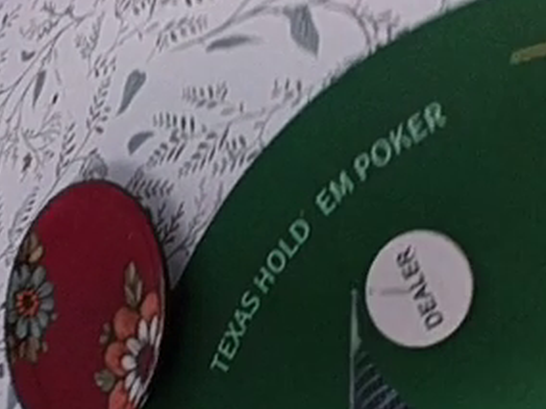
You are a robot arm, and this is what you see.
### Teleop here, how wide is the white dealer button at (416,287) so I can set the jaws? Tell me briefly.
The white dealer button at (416,287) has a width of 1.9 inches.

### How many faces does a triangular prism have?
Five faces

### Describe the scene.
A green poker mat with printed lettering lies on a white surface covered in a grey leafy pattern. A round white disc rests on the mat, and a rounded red object decorated with flowers sits beside it at the left.

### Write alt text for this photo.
A green poker mat with a white disc on it lies next to a red floral object on a leaf-patterned surface.

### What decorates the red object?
Orange, white and grey flowers

